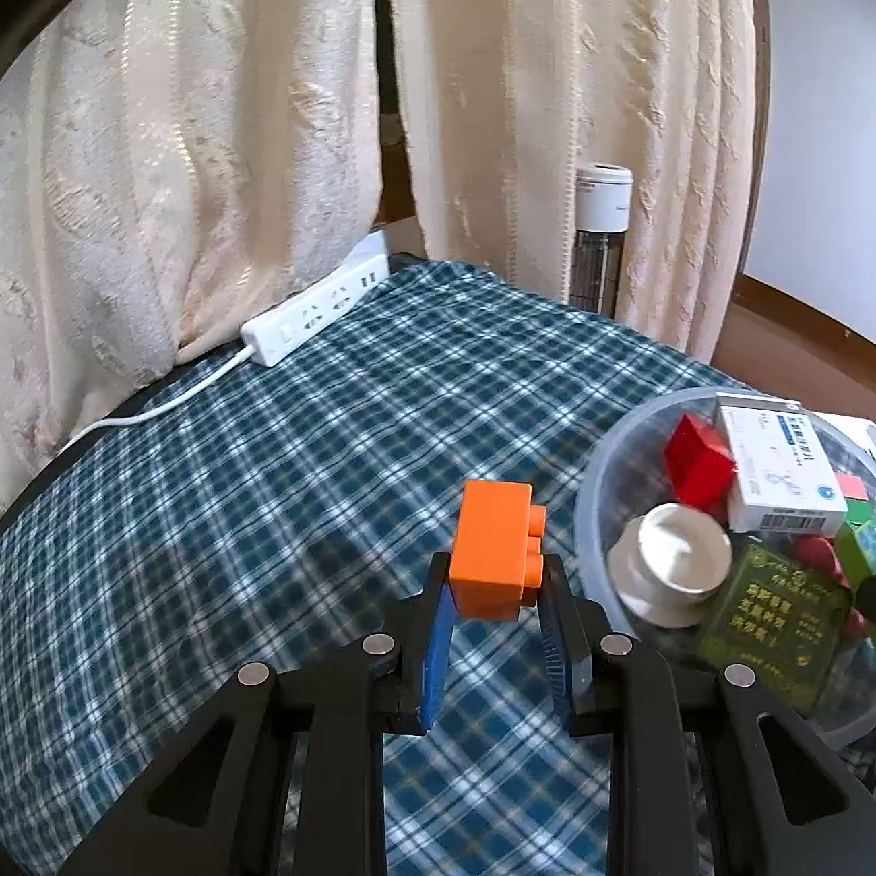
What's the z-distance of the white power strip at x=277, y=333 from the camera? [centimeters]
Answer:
33.9cm from the camera.
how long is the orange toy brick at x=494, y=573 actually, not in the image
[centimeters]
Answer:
That's around 3.9cm.
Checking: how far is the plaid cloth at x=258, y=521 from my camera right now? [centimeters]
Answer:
About 22.6cm from the camera.
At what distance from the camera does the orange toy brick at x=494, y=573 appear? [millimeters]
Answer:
100mm from the camera.
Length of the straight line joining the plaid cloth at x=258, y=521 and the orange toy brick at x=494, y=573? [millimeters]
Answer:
It's about 193mm.
